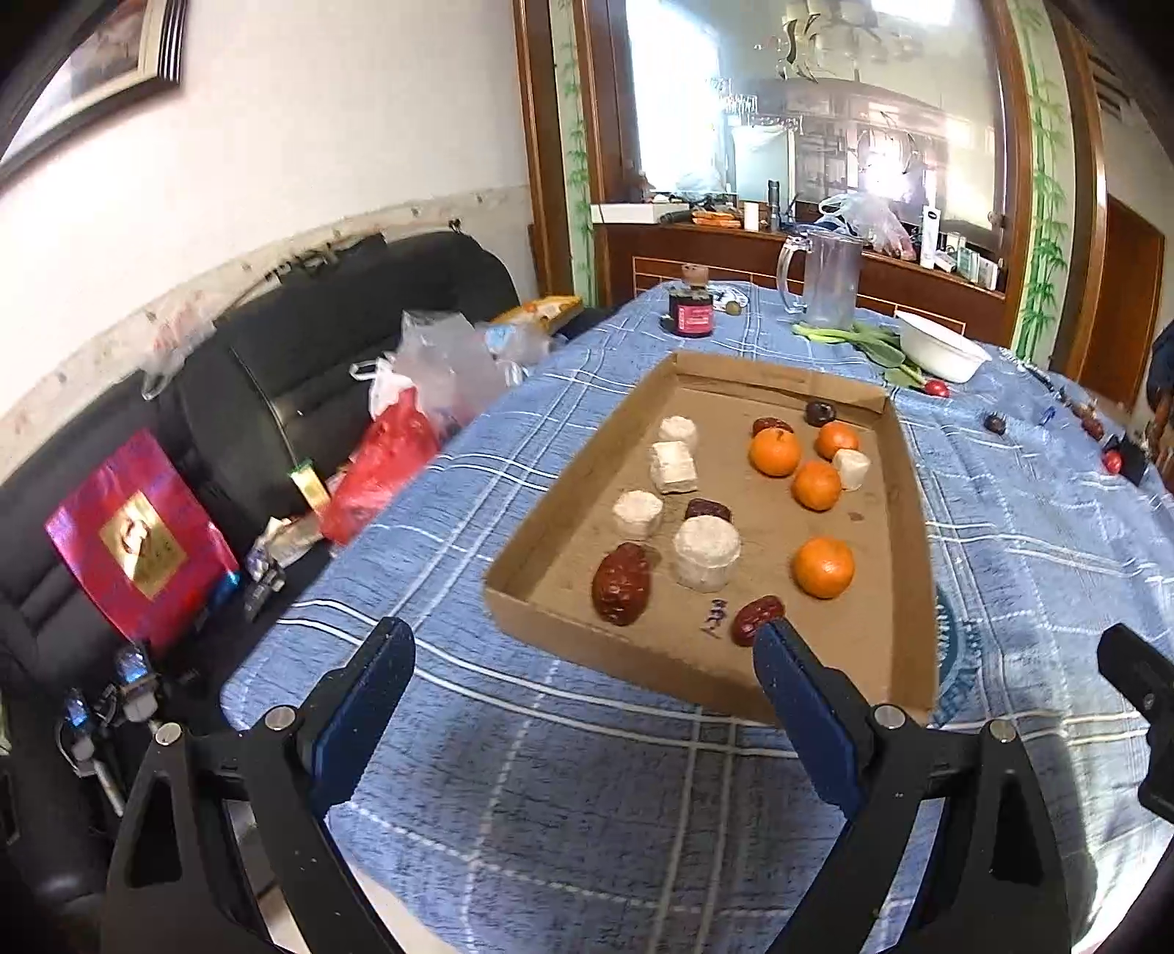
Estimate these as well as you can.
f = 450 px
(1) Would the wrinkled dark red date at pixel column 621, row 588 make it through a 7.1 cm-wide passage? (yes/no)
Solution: yes
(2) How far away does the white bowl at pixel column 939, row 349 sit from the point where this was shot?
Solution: 0.39 m
